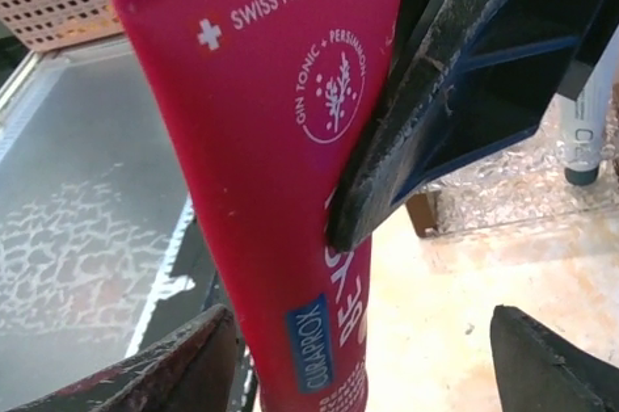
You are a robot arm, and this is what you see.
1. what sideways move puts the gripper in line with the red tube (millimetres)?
9mm to the left
